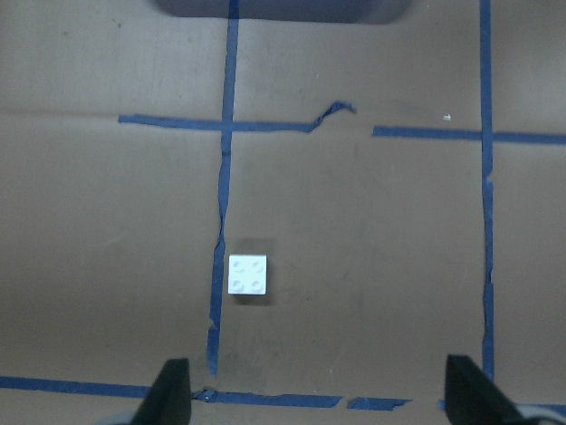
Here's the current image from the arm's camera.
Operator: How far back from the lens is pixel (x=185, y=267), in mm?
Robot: Somewhere near 376 mm.
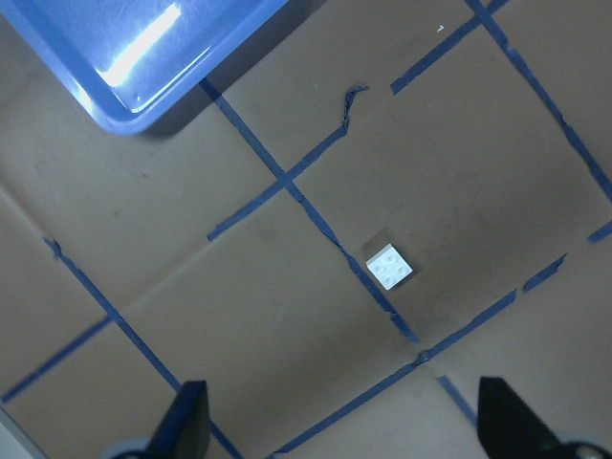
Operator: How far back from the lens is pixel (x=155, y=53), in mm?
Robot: Somewhere near 435 mm.
